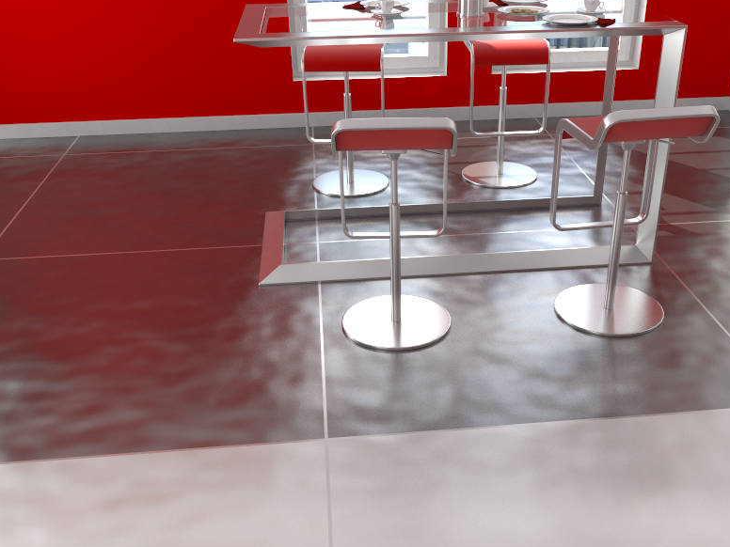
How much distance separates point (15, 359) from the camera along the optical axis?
304cm

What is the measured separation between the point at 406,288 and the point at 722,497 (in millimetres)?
1553

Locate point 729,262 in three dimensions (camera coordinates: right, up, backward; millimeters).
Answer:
(1586, 48, -3565)

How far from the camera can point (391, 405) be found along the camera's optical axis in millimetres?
2699

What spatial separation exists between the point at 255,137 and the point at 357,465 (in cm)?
335

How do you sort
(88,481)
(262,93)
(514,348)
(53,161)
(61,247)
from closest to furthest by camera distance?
(88,481) < (514,348) < (61,247) < (53,161) < (262,93)

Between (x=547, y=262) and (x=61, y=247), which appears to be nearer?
(x=547, y=262)

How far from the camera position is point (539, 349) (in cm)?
298

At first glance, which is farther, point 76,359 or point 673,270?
point 673,270

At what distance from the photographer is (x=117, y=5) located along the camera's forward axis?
519cm

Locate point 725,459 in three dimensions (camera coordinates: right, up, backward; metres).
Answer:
(1.06, -0.55, -2.39)

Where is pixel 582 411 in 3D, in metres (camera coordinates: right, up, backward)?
(0.70, -0.44, -2.63)

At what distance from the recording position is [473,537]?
7.06 ft

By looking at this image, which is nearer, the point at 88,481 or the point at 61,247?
the point at 88,481

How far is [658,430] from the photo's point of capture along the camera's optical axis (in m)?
2.52

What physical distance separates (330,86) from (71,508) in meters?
3.73

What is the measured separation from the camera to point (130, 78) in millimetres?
5387

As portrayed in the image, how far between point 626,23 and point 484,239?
1.14 meters

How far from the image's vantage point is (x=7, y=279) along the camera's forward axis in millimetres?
3630

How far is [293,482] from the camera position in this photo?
238 centimetres

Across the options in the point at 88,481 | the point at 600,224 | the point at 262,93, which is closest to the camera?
the point at 88,481

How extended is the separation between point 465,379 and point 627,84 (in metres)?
3.54

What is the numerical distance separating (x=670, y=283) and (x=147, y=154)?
319cm
